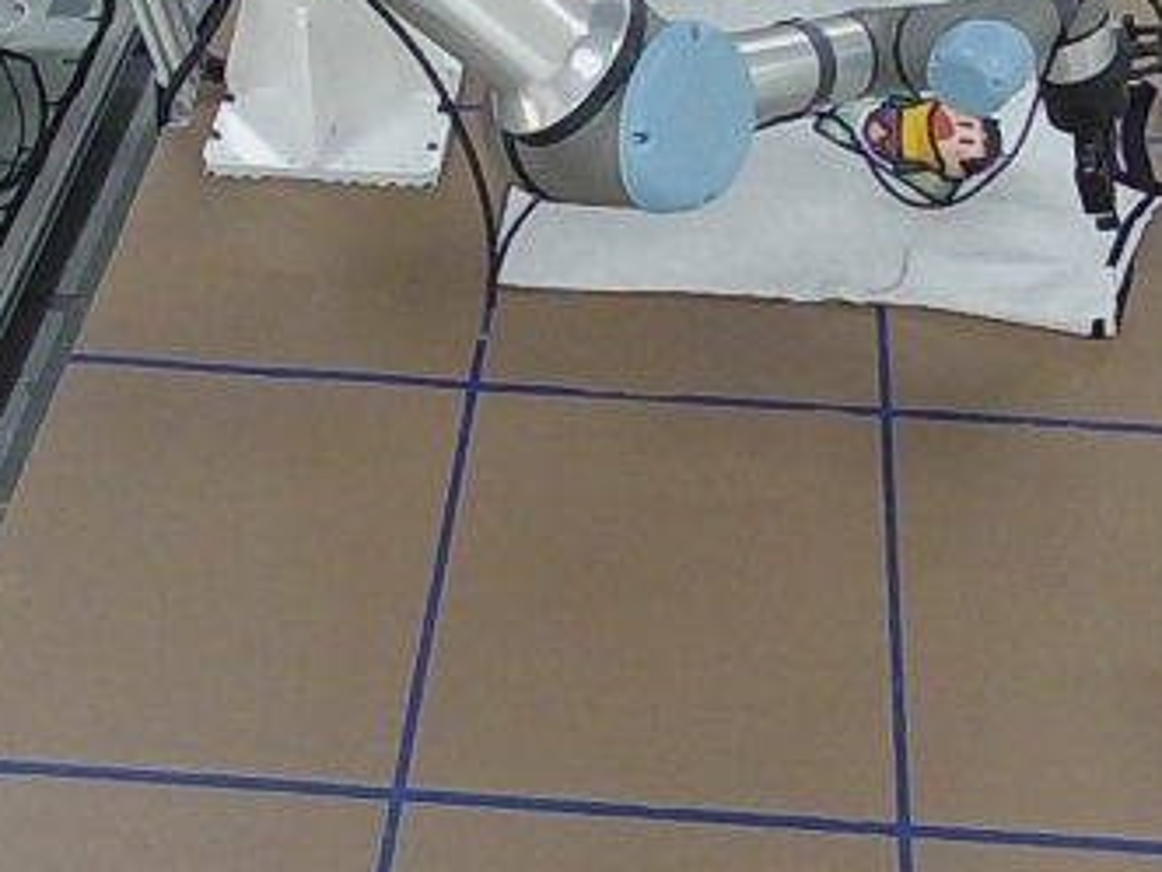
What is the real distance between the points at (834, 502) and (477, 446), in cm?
33.7
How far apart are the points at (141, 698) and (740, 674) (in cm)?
49.6
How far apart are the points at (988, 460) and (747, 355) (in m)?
0.25
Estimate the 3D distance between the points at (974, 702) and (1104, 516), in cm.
23.1
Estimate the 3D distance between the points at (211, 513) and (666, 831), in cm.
50.3
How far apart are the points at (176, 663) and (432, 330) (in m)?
0.41
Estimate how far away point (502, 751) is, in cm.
104.4
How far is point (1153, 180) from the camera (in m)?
1.41
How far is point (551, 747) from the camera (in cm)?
104.6
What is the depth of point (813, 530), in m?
1.16
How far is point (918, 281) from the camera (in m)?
1.31
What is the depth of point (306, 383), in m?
1.26
